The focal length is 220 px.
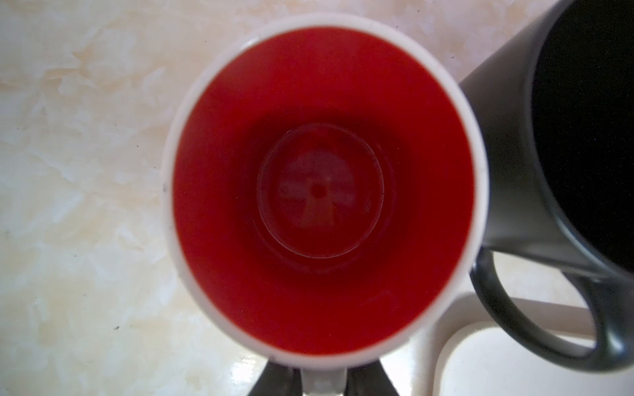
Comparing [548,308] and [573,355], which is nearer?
[573,355]

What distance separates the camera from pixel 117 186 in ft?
0.47

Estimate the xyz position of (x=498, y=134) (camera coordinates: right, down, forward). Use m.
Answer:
(0.051, -0.014, 0.064)

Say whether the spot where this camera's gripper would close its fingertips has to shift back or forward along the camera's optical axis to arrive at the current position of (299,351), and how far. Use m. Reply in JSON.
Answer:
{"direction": "back", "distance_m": 0.041}

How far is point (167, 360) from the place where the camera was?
0.14 metres

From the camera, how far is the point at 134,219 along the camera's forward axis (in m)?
0.14

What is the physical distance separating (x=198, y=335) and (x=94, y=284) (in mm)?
73

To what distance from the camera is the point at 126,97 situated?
148 millimetres

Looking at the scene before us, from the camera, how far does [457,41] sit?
0.16m

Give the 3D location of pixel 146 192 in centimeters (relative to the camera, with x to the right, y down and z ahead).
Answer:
(-11.5, 0.2, 14.5)

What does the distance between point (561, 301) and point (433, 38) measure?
190mm

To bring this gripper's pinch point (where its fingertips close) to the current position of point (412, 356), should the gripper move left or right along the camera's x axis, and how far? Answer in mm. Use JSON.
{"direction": "right", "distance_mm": 60}

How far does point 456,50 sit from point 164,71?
203 mm

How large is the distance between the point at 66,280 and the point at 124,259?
0.123 ft

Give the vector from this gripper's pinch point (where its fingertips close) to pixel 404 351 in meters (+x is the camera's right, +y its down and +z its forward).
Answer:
(0.054, 0.047, 0.049)

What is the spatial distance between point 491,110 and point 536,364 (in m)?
0.17

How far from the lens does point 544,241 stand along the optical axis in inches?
2.42

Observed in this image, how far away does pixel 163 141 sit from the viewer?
14.7 centimetres

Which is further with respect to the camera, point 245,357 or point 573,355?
point 245,357

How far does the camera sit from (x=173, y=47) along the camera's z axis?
0.497ft

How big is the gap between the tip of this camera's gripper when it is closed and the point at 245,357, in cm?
8.3

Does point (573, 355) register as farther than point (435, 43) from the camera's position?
No

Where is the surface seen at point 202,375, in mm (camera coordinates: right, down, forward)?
(-75, 110, 139)

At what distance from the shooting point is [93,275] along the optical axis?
0.463 feet
